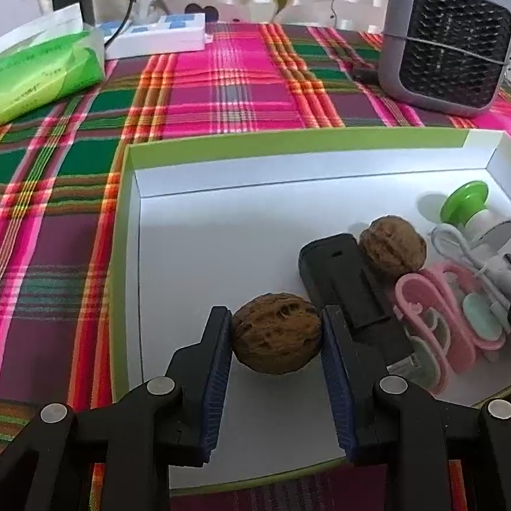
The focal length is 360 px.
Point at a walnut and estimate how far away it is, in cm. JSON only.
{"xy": [276, 332], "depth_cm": 10.5}
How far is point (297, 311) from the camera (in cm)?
11.1
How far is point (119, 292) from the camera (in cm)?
11.5
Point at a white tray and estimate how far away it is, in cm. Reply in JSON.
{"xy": [216, 249], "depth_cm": 16.6}
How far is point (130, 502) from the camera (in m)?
0.044
